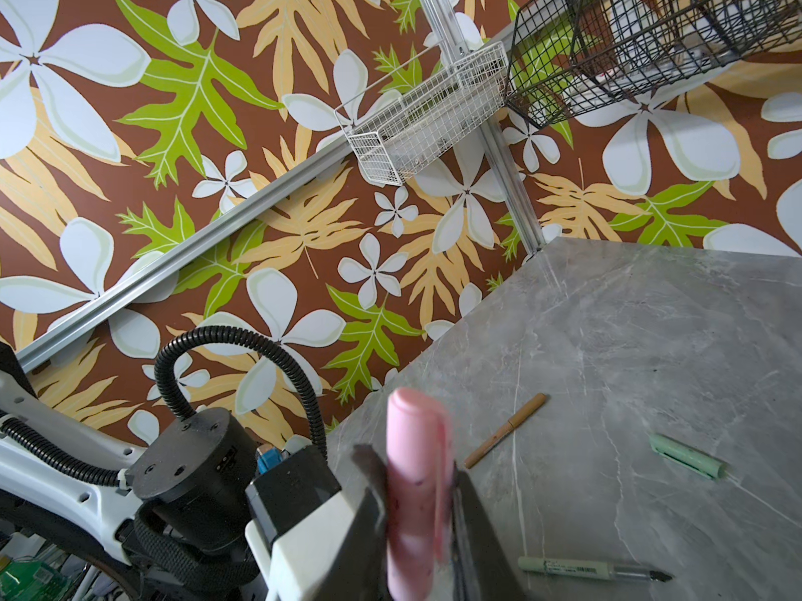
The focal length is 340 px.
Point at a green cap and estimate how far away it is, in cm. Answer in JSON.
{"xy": [703, 464], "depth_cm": 30.5}
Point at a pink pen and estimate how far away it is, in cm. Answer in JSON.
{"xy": [418, 418], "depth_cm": 7.9}
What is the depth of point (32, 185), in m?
0.49
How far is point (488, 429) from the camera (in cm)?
47.3
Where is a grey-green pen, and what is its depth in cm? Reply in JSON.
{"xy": [599, 570], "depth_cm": 28.8}
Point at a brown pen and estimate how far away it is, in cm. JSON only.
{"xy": [539, 399], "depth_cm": 45.5}
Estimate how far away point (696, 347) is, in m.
0.40
